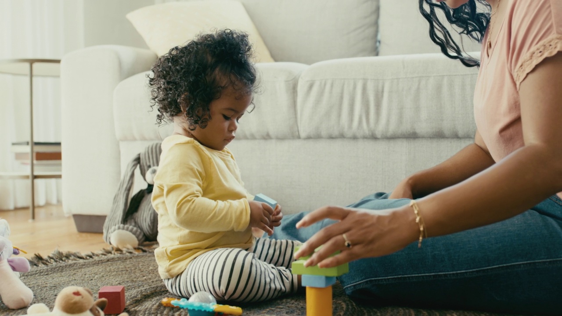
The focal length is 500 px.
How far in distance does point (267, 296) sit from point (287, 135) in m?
0.73

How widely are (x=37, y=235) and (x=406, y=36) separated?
158cm

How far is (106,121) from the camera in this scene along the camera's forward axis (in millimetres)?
1779

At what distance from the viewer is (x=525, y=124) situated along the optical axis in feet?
2.03

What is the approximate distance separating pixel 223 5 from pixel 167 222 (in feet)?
4.81

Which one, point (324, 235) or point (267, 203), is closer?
point (324, 235)

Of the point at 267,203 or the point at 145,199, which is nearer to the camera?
the point at 267,203

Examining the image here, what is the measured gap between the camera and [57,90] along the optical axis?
2.75m

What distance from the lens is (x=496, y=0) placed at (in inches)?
34.7

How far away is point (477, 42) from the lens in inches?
72.7

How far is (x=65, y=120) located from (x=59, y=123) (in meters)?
1.04

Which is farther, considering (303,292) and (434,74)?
(434,74)

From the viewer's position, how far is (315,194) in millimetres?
1526

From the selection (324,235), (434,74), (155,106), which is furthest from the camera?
(155,106)

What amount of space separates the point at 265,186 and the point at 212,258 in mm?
725

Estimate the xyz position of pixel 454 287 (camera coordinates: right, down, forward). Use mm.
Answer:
(286, 214, 834)

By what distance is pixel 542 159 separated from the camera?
1.90 feet

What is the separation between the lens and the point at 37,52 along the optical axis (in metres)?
2.62

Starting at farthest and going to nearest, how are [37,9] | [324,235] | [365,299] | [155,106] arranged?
1. [37,9]
2. [155,106]
3. [365,299]
4. [324,235]

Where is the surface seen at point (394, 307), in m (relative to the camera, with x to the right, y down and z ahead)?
(0.20, 0.26, 0.88)

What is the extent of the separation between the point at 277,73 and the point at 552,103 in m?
1.03

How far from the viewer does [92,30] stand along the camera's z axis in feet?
9.36

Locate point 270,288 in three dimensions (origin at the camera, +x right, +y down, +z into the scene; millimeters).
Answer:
(-19, 233, 904)
